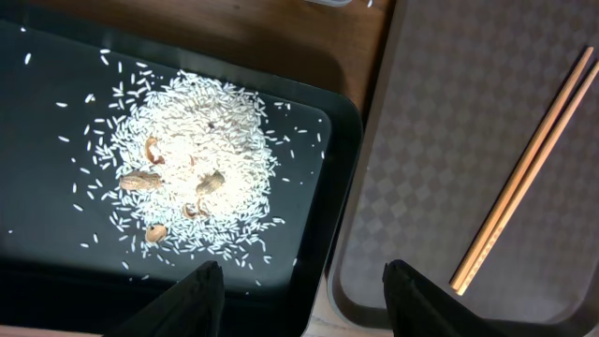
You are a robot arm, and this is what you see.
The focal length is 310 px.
Ignoring sideways offset, the wooden chopstick @ x=464, y=272 is ahead of the fingertips along the approach axis by 136 mm.
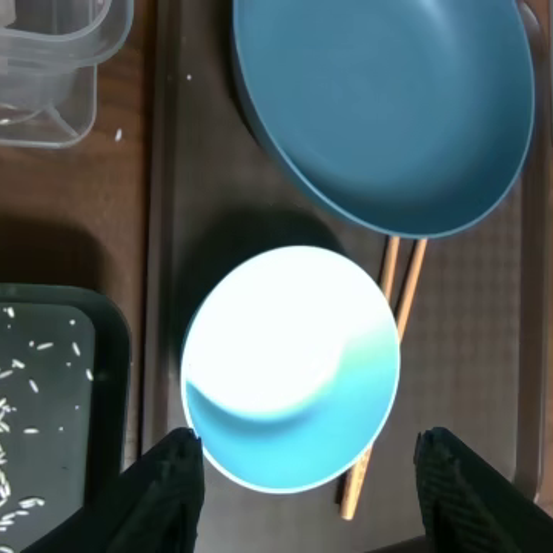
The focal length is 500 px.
Ignoring sideways offset, the small light blue bowl @ x=291, y=346 is ahead of the fingertips along the approach axis by 169 mm.
